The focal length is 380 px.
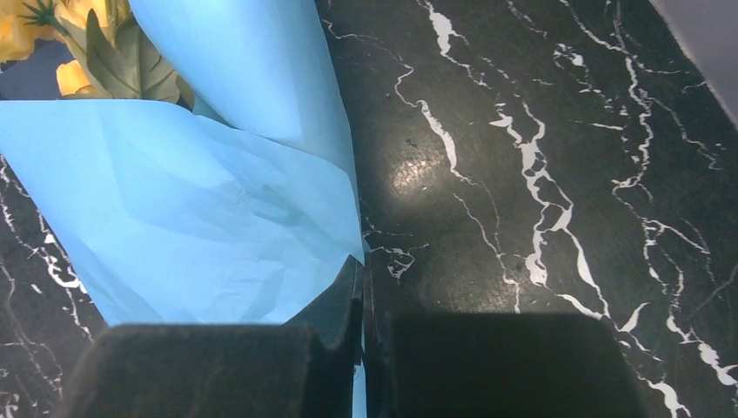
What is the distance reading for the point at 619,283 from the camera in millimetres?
229

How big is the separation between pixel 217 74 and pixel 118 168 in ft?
0.24

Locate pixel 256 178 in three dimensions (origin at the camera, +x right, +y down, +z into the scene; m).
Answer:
(-0.050, -0.015, 0.166)

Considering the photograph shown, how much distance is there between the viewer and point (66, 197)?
189mm

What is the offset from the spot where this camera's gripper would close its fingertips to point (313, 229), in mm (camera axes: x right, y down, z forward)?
(-17, -10, 16)

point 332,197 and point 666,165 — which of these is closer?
point 332,197

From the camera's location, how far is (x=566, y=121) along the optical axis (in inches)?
9.10

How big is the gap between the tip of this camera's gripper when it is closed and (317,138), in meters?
0.05

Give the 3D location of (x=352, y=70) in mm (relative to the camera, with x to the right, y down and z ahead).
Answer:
(-11, -94, 247)

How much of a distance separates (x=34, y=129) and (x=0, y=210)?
154 mm

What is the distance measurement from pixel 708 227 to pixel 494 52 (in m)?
0.17

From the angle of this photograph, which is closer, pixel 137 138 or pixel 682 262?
pixel 137 138

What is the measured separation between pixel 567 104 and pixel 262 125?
0.606ft

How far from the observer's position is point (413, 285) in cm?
24.5

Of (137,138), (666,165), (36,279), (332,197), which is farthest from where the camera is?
(36,279)

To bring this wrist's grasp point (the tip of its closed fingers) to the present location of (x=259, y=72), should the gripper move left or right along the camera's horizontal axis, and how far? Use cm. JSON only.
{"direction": "left", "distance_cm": 3.7}

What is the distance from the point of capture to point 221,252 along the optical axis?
0.591ft

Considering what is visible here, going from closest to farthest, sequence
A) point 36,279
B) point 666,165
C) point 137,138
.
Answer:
point 137,138 < point 666,165 < point 36,279

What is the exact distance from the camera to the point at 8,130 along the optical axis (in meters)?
0.19

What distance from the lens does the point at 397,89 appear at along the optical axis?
244mm

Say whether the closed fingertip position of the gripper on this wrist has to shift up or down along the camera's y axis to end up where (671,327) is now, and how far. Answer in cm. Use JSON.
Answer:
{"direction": "down", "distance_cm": 5.2}

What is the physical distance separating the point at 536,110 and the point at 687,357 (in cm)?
17.5

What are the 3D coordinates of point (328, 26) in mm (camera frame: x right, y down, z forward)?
(-27, -123, 249)

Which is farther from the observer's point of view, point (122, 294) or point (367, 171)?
point (367, 171)

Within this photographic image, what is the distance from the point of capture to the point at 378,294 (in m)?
0.10

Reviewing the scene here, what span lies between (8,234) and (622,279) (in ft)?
1.42

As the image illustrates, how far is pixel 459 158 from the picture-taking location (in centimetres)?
24.0
